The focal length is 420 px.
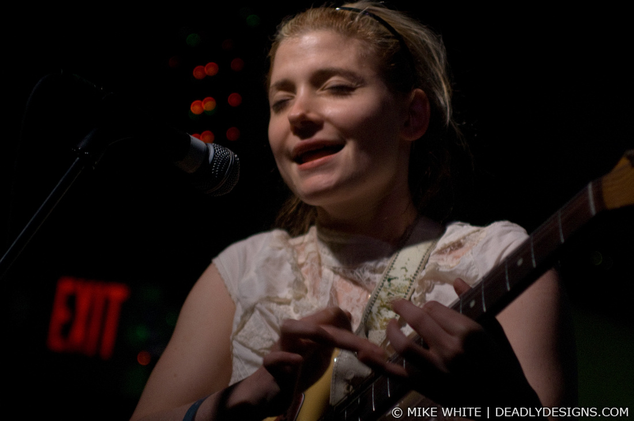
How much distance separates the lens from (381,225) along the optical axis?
1.33 meters

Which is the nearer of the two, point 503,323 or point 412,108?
point 503,323

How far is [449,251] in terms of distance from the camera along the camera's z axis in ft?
3.97

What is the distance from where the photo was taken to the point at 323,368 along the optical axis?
0.99 meters

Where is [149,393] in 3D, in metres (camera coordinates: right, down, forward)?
(-0.48, 0.53, 1.22)

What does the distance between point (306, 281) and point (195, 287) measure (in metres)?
0.39

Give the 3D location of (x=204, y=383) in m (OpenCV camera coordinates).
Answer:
(-0.33, 0.51, 1.23)

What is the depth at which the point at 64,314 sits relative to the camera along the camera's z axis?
11.0 feet

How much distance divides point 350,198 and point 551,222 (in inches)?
22.3

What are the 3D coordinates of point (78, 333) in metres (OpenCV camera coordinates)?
(-1.91, 0.98, 3.37)

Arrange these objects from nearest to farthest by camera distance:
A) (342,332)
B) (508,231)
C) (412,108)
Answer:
(342,332) < (508,231) < (412,108)

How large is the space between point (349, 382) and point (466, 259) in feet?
1.45

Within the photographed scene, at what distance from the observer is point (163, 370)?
4.11ft

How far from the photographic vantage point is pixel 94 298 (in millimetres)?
3375

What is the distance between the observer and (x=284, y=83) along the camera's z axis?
128 centimetres

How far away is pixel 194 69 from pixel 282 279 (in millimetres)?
1769

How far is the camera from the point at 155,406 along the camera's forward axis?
3.87 feet

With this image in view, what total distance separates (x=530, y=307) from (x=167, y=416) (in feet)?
3.08

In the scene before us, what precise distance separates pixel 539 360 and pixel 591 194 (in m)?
0.42

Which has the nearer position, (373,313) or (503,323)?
(503,323)

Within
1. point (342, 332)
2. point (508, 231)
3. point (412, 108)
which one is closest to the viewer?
point (342, 332)

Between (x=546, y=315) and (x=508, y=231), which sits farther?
(x=508, y=231)

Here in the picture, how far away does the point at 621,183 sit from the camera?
1.99ft
